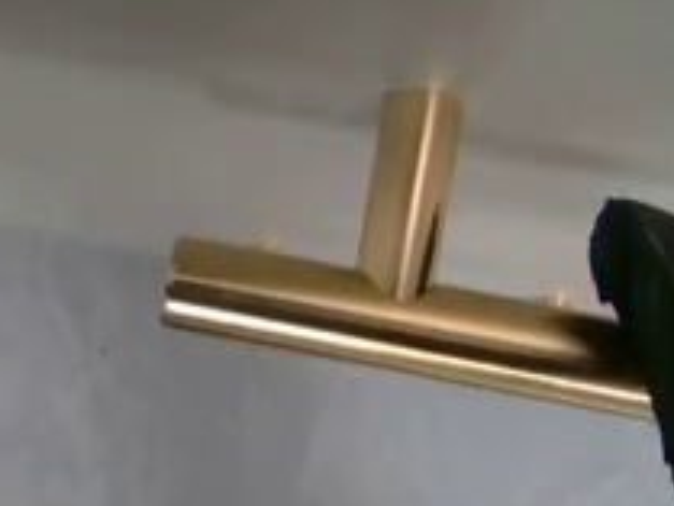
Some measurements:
Can you tell how far the spot at (366, 427) is from the camera in inches? A rough figure will do.
around 21 inches
How far does the camera sit from the spot at (33, 282) in inches? A rough figure will do.
around 20 inches
Is the spot at (66, 282) more distant from the camera than 10 inches?
yes
Say the depth of the spot at (565, 439). Answer in inches. A rough figure will do.
around 22 inches
What distance separates the spot at (366, 427) from the spot at (95, 285) in inches? A rough figure will do.
around 6 inches
How far is the spot at (143, 420) from me, looking through this camera in inches? A rough figure will do.
around 20 inches
From this vantage point, how far off is the spot at (359, 401) in inches? A rough figure will do.
around 21 inches
Depth of the spot at (95, 285) from the viewer in inches? A rough figure will do.
around 20 inches
